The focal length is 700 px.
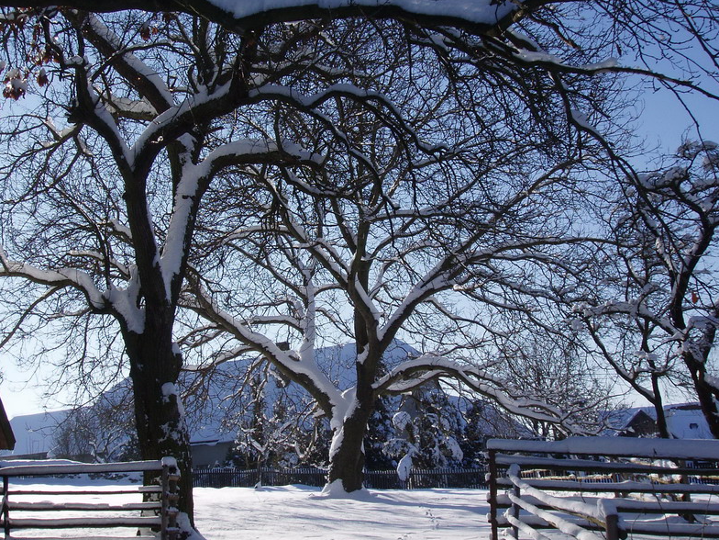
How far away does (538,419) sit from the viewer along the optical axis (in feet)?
65.0

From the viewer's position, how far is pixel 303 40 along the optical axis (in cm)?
822

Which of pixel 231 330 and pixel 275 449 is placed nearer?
pixel 231 330

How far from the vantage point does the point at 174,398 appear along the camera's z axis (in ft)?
34.4

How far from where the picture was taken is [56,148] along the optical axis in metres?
12.4

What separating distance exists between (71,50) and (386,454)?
32.1m

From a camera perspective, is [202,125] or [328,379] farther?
[328,379]

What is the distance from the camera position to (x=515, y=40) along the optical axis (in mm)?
7546

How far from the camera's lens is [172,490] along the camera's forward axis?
32.2 feet

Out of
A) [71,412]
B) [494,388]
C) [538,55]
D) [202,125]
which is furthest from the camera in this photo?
[494,388]

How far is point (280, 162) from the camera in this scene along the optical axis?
10.8 metres

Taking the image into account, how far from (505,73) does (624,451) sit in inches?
173

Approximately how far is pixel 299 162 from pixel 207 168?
1.73m

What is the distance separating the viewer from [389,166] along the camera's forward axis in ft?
33.4

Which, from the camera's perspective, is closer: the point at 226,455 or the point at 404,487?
the point at 404,487

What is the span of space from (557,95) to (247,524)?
9732 millimetres

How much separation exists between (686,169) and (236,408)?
831 inches

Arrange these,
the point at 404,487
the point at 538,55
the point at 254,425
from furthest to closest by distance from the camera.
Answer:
the point at 404,487, the point at 254,425, the point at 538,55

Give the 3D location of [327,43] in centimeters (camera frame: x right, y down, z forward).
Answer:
(-38, -270, 846)

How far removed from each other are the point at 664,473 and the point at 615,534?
3609mm

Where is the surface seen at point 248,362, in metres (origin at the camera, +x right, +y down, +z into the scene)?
(-4.29, 3.58, 26.82)

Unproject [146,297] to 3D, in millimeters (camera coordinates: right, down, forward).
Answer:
(-3331, 422, 10745)

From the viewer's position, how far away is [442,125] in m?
11.0
